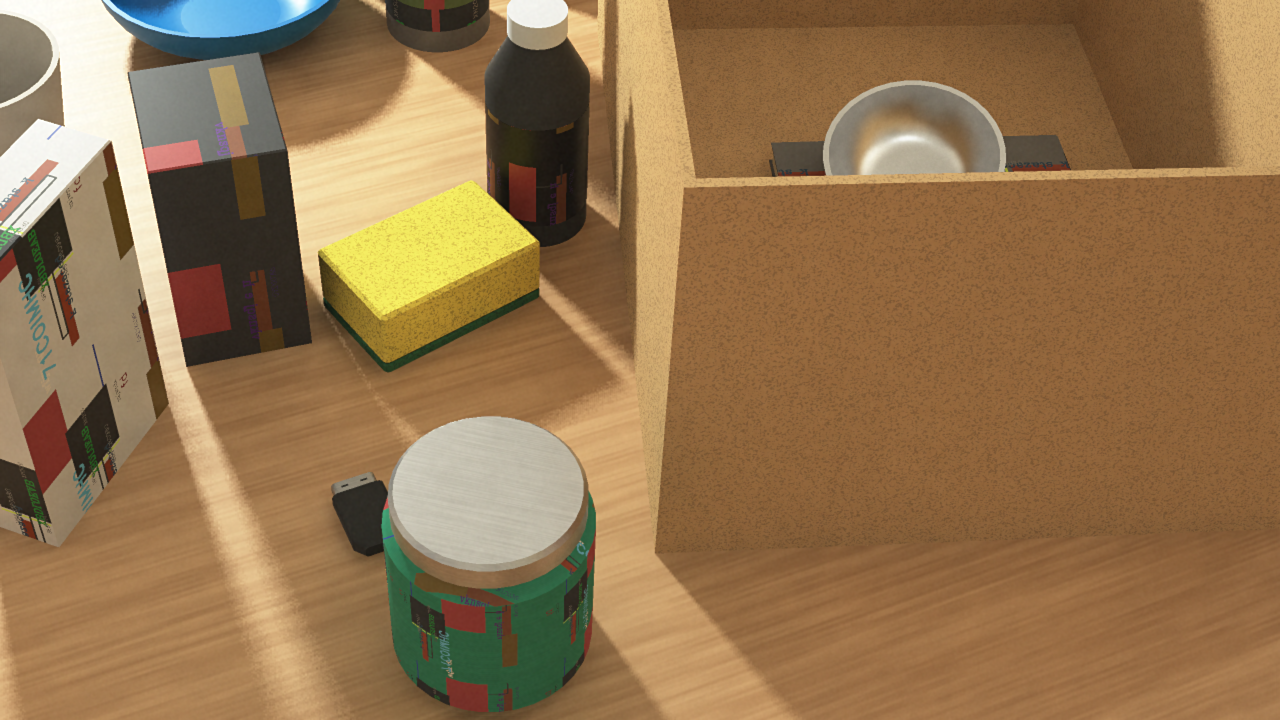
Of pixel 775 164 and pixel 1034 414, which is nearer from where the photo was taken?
pixel 1034 414

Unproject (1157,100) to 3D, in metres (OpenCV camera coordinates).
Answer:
(0.282, -0.141, 0.983)

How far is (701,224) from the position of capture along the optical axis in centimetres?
67.8

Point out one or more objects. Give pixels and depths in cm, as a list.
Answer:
- sponge [429,275]: 88.6 cm
- bottle [538,123]: 90.0 cm

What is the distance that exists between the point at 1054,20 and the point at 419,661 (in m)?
0.61

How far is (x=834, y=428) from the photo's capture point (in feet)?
2.52

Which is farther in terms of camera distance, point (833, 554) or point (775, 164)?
point (775, 164)

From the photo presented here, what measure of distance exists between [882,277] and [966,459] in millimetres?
125

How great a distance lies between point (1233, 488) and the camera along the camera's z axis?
2.700 feet

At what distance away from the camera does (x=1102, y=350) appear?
0.75 m

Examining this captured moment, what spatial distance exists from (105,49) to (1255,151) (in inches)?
25.47

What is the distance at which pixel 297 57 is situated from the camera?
1066 millimetres

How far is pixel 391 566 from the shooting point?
0.72 meters

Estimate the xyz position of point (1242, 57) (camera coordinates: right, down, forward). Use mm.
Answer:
(292, -146, 873)

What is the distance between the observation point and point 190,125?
82.2 cm

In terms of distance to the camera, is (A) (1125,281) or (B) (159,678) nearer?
(A) (1125,281)

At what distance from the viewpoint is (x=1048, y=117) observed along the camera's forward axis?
1.05 meters

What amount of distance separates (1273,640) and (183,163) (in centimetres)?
53.0
